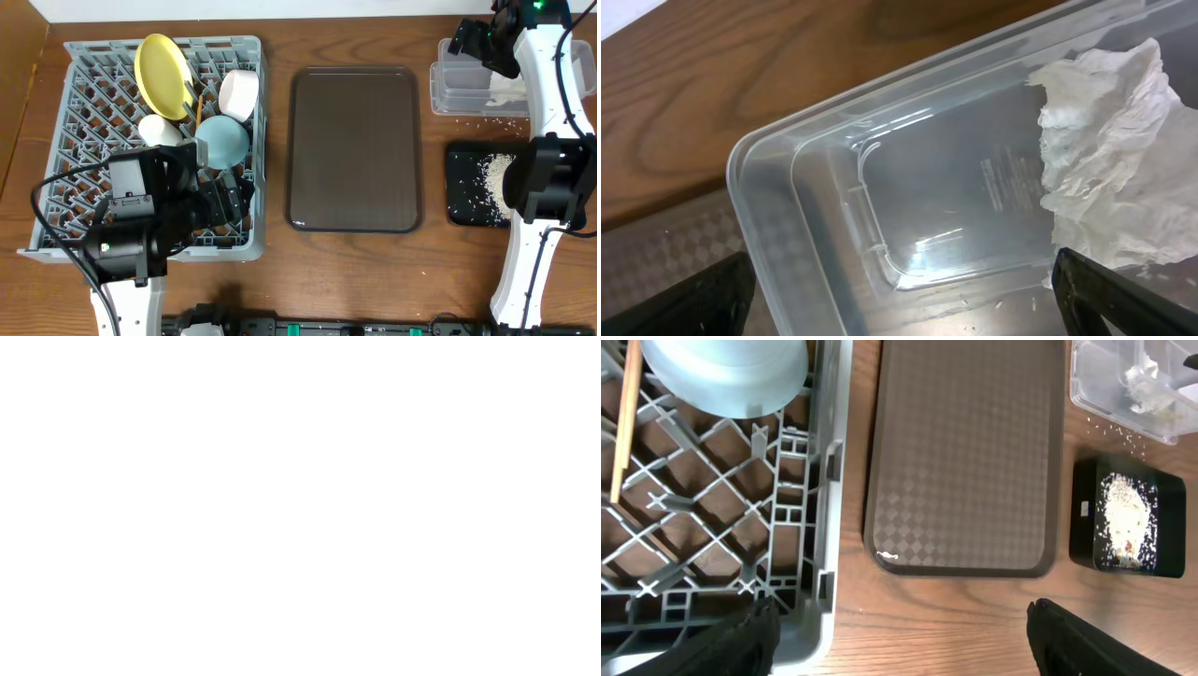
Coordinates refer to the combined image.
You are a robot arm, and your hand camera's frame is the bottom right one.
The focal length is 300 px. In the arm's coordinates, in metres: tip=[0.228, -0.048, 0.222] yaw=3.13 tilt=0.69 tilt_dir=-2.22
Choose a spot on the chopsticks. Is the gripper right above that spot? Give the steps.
Chopsticks: at (624, 424)
Going straight down, the gripper lands at: (808, 563)
Offset right in the picture: about -0.134 m
Offset up in the picture: about 0.104 m
Picture right, in the arm's axes = (cos(yaw), sin(yaw)) = (cos(3.13), sin(3.13)) = (-1.000, 0.012)
Picture up, in the arm's axes = (-sin(yaw), cos(yaw)) = (-0.012, -1.000)
Move = offset right * picture right + offset up * picture up = -0.134 * (-1.000, 0.012) + 0.104 * (-0.012, -1.000) = (0.133, -0.106) m
Target = tip + move = (0.228, -0.048) + (0.133, -0.106) = (0.361, -0.154) m
Distance to move = sqrt(0.133^2 + (-0.106)^2) = 0.170 m
Lined up (within 0.02 m)? 0.170 >= 0.02, so no
